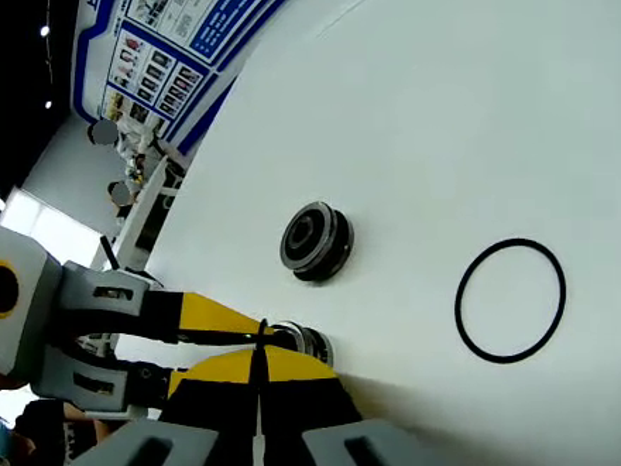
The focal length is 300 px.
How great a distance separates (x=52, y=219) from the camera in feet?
9.571

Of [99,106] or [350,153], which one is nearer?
[350,153]

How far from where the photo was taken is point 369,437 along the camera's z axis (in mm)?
56

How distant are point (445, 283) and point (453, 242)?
1.7cm

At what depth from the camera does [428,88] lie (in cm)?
16.4

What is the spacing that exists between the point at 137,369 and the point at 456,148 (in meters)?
0.185

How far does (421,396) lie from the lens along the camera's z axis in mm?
94

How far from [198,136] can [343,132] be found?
12.166 ft

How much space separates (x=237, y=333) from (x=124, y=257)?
1.943 metres

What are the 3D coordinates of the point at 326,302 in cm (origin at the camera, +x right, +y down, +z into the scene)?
(0.9, 3.7, 15.5)

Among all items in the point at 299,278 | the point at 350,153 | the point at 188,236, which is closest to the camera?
the point at 299,278

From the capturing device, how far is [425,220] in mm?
131

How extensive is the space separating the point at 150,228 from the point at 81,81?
8.596 feet

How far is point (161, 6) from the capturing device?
1772 millimetres

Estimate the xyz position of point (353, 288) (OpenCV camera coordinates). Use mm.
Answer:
(22, 28, 147)

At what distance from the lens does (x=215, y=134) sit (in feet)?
2.123

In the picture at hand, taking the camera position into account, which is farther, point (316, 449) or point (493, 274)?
point (493, 274)

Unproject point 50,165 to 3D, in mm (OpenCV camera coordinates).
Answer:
(-3623, -891, 2941)

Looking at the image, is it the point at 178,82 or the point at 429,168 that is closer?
the point at 429,168

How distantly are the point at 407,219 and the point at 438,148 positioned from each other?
0.041 m

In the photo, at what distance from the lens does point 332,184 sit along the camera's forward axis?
0.201 meters

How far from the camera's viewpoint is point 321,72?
1.027ft

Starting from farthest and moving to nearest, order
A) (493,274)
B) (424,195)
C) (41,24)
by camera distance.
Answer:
(41,24) → (424,195) → (493,274)
